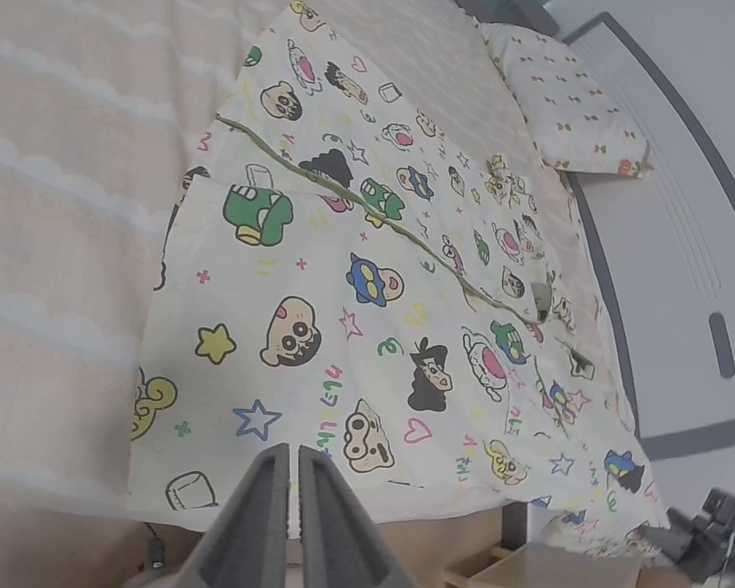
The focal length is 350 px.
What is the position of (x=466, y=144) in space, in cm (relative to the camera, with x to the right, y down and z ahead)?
(16.3, -23.2, 53.7)

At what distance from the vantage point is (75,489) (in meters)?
0.12

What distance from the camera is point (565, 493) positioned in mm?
291

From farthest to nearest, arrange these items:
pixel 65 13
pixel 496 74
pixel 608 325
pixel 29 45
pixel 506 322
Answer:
1. pixel 496 74
2. pixel 608 325
3. pixel 506 322
4. pixel 65 13
5. pixel 29 45

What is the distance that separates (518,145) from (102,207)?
0.82 metres

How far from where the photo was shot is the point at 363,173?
325mm

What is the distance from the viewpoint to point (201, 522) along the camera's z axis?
0.16m

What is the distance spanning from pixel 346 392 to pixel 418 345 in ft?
0.28

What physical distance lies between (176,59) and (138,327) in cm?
21.1

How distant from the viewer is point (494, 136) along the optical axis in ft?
2.15

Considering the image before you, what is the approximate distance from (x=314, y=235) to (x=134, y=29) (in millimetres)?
223

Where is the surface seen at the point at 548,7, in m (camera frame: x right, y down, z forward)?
(0.891, -1.256, 1.269)

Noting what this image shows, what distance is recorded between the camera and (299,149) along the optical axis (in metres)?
0.27

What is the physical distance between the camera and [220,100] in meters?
0.23

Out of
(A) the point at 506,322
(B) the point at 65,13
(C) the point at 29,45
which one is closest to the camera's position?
(C) the point at 29,45

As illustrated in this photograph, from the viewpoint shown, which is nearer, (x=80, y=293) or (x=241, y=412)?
(x=80, y=293)

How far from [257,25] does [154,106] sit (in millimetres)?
169

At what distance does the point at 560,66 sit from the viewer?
100.9 cm

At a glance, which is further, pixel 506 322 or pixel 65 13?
pixel 506 322

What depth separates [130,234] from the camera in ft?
0.55

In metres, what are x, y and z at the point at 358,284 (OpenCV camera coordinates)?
(-0.007, -0.007, 0.271)

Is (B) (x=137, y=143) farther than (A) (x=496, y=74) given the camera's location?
No

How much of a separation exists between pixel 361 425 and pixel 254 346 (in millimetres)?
96
